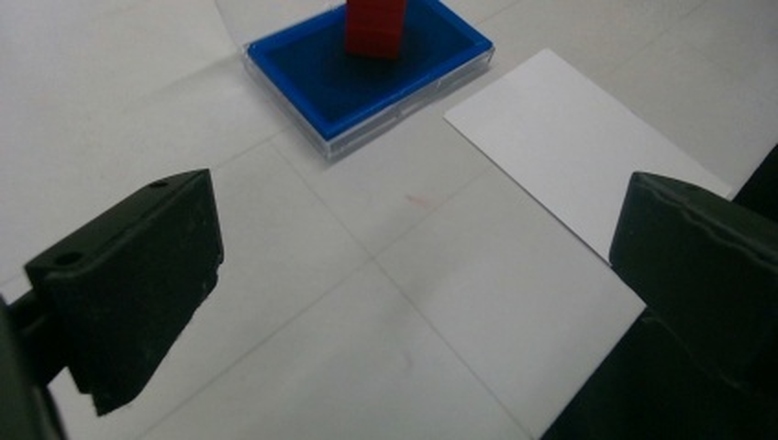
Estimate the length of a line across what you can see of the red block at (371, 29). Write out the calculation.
Real size: about 3.3 cm
Edge pixels: (345, 29), (402, 29)
Apparent size = 402 - 345 = 57 px
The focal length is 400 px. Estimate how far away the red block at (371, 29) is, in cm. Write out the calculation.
Depth = focal length * real size / apparent size = 400 * 3.3 / 57 = 23.2 cm
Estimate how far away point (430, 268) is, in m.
0.198
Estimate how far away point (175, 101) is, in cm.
23.0
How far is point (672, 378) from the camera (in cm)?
18.6
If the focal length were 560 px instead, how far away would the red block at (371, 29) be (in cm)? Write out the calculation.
Depth = focal length * real size / apparent size = 560 * 3.3 / 57 = 32.4 cm
